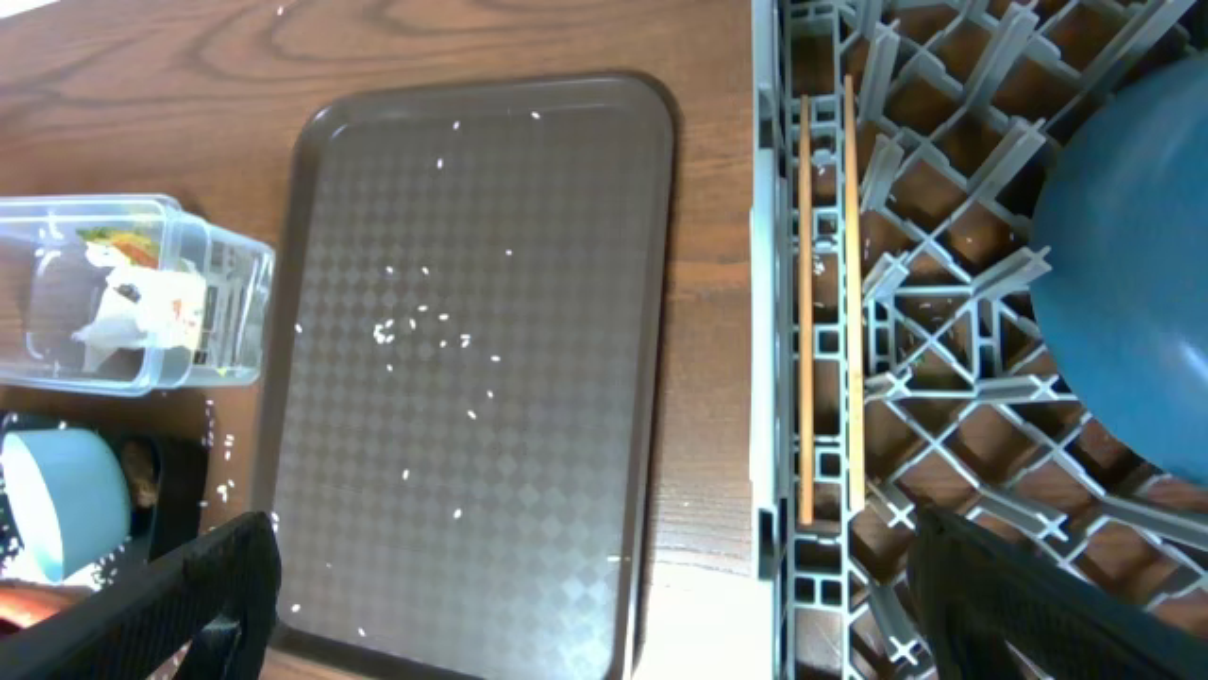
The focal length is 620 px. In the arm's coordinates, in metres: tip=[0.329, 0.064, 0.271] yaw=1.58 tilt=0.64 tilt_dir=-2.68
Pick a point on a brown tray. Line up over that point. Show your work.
Brown tray: at (459, 397)
Going straight down, the gripper lands at: (749, 461)
Error right in the picture ≈ -0.192 m
Error up in the picture ≈ 0.038 m
Picture right, in the arm's axes = (cos(yaw), sin(yaw)) = (cos(1.58), sin(1.58)) = (-0.009, 1.000)
Picture up, in the arm's axes = (-sin(yaw), cos(yaw)) = (-1.000, -0.009)
Move = error right * picture right + error up * picture up = -0.192 * (-0.009, 1.000) + 0.038 * (-1.000, -0.009) = (-0.036, -0.192) m
Goal = tip + move = (0.329, 0.064) + (-0.036, -0.192) = (0.293, -0.128) m
Distance to move = sqrt((-0.036)^2 + (-0.192)^2) = 0.195 m
Lined up before the move (within 0.02 m)? 0.195 >= 0.02, so no
